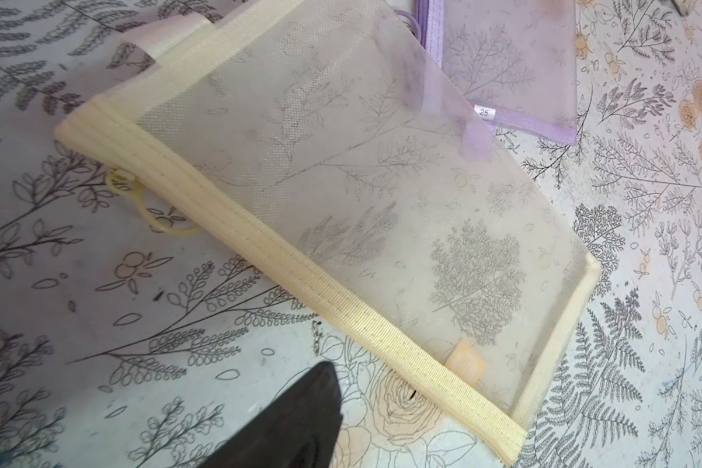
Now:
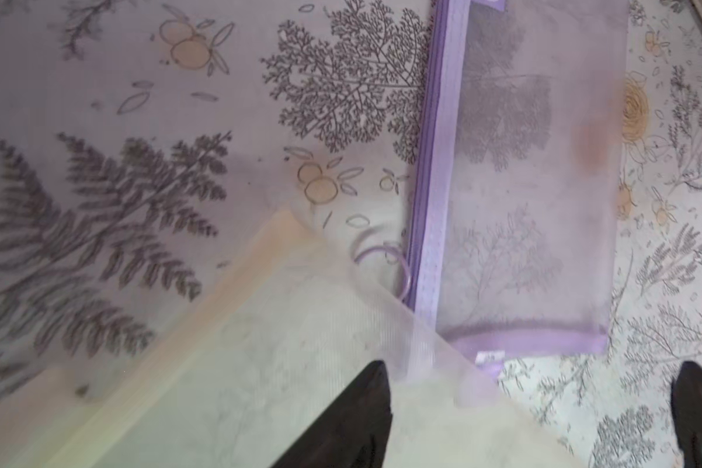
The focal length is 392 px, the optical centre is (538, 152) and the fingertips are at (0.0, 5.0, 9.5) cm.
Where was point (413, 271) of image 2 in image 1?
[421, 42]
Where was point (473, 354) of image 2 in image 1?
[472, 104]
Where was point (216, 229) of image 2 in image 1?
out of view
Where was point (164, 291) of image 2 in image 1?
[243, 5]
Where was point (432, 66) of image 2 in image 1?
out of view
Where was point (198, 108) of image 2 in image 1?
out of view
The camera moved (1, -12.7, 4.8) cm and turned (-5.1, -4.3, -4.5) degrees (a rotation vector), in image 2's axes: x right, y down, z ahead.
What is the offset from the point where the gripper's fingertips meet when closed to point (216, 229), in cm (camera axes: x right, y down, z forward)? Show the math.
In image 1: out of view, so can't triangulate
Estimated depth ≈ 13.4 cm
Right of the camera ≈ -11.0 cm
Down from the camera ≈ 2.4 cm
From the fingertips = (right, down, depth) − fingertips = (-11.0, 2.4, 13.4) − (0.0, 5.0, 9.5) = (-11.0, -2.6, 3.9) cm
Would the fingertips close on that exact spot? no
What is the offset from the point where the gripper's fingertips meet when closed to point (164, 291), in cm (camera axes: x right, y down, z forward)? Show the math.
In image 1: (243, 5)
Lens distortion: small
Corrected for the turn = (243, 5) rotated by (5.1, 4.3, 4.5) degrees = (290, -49)
Shift in y = -49 − 291 = -340 px
Pixels from centre = -49 − 152 = -201 px
Depth = (focal length × move down − pixels from centre × move ahead) / shift = (392 × (-12.7) − (-201) × 4.8) / (-340) = (-4978.4 − (-964.8)) / (-340) = -4013.6 / (-340) = 11.8 cm
Right of the camera ≈ -11.3 cm
Down from the camera ≈ 3.9 cm
From the fingertips = (right, down, depth) − fingertips = (-11.3, 3.9, 11.8) − (0.0, 5.0, 9.5) = (-11.3, -1.1, 2.3) cm
Would the fingertips close on that exact spot? no
